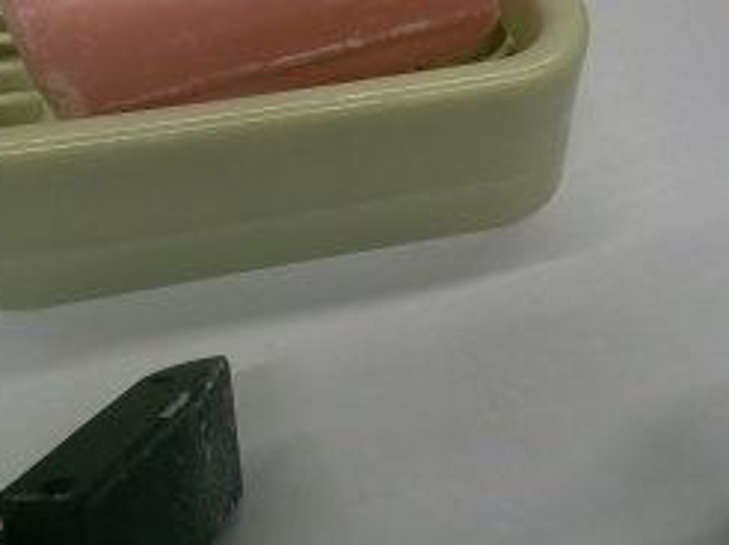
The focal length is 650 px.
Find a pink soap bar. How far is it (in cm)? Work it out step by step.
Position in the image: (120, 54)
Edge pixels: (25, 59), (445, 59)
Apparent size = 445 - 25 = 420 px
True size ≈ 6.5 cm
Distance from the camera = focal length · true size / apparent size = 650 · 6.5 / 420 = 10.1 cm
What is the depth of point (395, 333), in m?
0.12
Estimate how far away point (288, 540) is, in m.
0.10
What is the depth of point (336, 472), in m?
0.10
